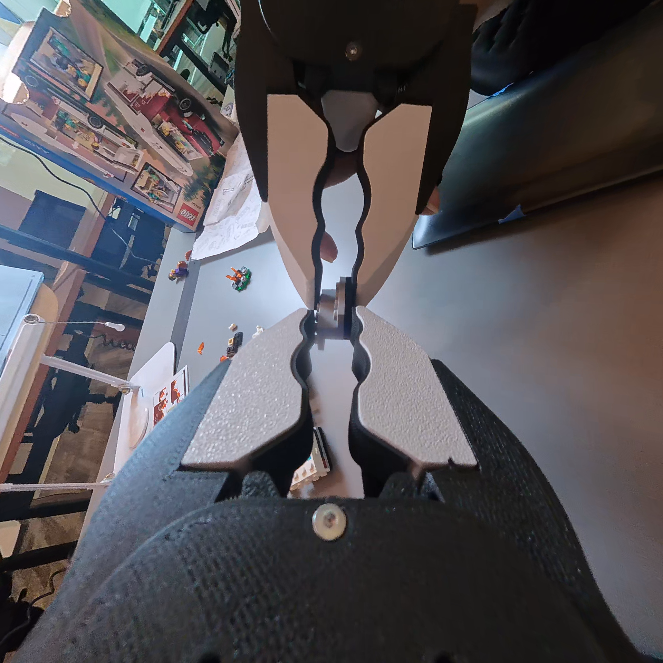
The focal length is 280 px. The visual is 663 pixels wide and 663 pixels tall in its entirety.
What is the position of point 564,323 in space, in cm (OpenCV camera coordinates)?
(12.6, -0.4, 15.0)

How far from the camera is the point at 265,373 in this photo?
8.8cm

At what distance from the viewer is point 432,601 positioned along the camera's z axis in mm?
41

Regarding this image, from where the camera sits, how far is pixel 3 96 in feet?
1.14

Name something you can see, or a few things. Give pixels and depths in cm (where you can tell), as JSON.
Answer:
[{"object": "grey table", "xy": [502, 323], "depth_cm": 16.9}, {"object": "lego box", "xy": [107, 118], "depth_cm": 41.5}, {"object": "small white build", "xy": [312, 466]}]

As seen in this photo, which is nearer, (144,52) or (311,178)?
(311,178)

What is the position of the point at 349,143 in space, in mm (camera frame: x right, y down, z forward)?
(10, -100, 148)

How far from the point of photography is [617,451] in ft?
0.41

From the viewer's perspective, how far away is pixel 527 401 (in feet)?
0.49

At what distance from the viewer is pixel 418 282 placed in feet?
0.69

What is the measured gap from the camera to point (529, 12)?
19.3cm

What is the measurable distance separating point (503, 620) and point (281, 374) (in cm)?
6.9

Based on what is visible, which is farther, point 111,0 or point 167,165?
point 111,0

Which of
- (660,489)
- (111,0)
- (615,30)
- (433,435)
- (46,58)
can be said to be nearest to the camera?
(433,435)

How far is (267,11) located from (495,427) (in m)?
0.16

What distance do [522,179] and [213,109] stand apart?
22.18 inches

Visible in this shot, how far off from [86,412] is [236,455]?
406.1cm

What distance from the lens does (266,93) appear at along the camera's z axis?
0.11 meters
